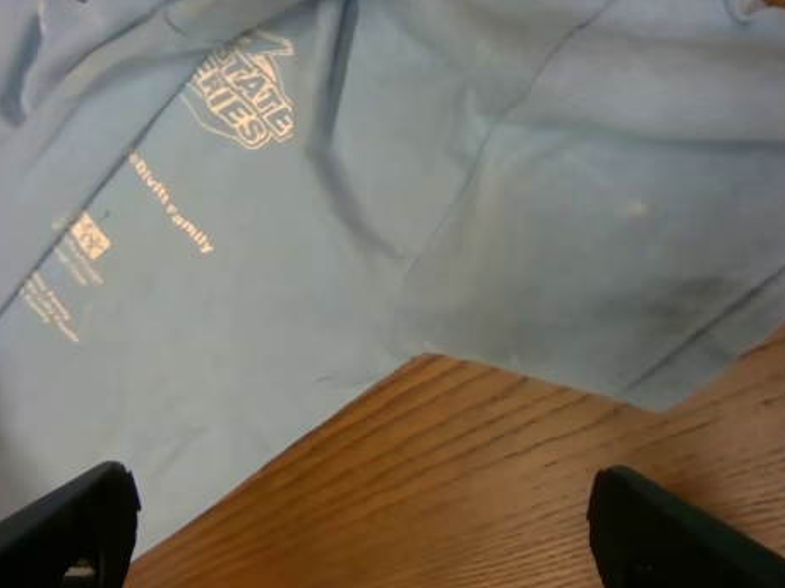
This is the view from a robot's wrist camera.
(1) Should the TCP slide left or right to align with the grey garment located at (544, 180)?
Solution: Right
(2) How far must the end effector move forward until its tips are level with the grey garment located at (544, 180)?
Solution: 0.151 meters
